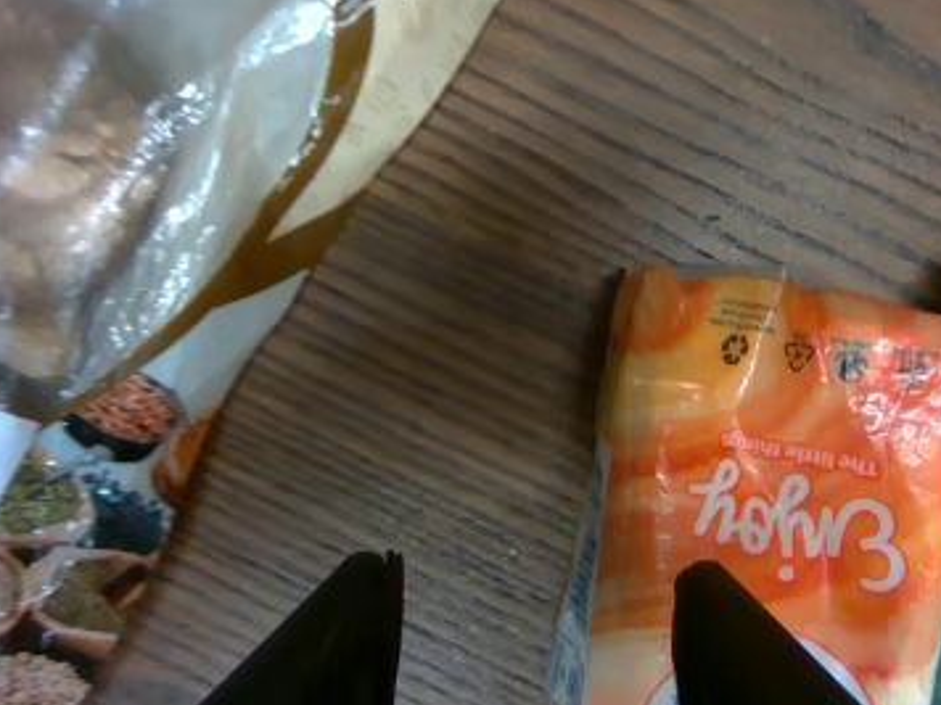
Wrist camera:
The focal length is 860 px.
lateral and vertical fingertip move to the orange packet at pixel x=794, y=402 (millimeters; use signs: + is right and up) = 35, 7
